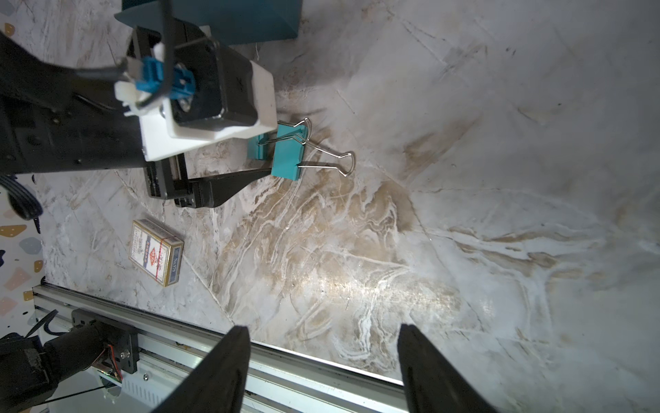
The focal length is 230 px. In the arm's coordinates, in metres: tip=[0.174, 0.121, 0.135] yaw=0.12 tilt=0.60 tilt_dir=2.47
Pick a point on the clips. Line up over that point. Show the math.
Clips: pixel (285, 157)
Spot straight below the gripper: (386, 259)
Error right in the picture: about -0.095 m
Error up in the picture: about 0.088 m
Picture right, in the arm's axes = (cos(yaw), sin(yaw)) = (cos(0.12), sin(0.12)) = (0.993, 0.120)
Picture up, in the arm's axes = (-sin(yaw), cos(yaw)) = (-0.120, 0.993)
Move = error right * picture right + error up * picture up = -0.095 * (0.993, 0.120) + 0.088 * (-0.120, 0.993) = (-0.105, 0.076) m
Target = tip + move = (0.174, 0.121) + (-0.105, 0.076) = (0.069, 0.197) m
Distance to move = sqrt((-0.105)^2 + 0.076^2) = 0.130 m
Lined up before the move (within 0.02 m)? 0.130 >= 0.02, so no
